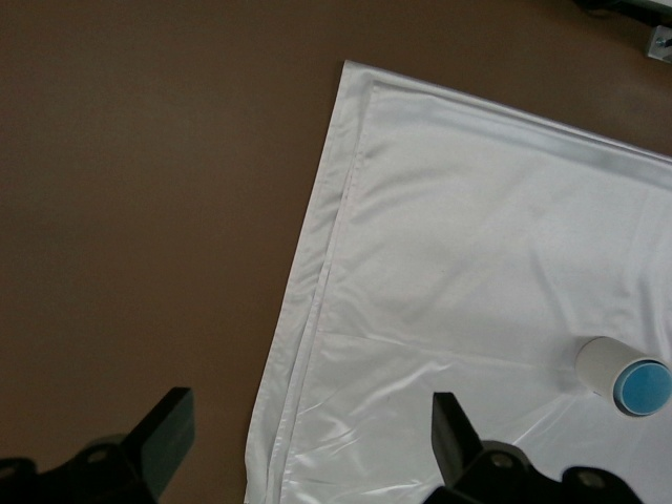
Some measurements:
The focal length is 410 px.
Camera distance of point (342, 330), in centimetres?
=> approx. 59.8 centimetres
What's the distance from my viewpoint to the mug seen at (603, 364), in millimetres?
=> approx. 583 millimetres
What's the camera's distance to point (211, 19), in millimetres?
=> approx. 516 millimetres
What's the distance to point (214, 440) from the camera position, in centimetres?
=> approx. 61.7 centimetres
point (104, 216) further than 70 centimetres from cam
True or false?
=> false
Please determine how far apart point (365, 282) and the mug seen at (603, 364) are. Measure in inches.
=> approx. 14.3 inches
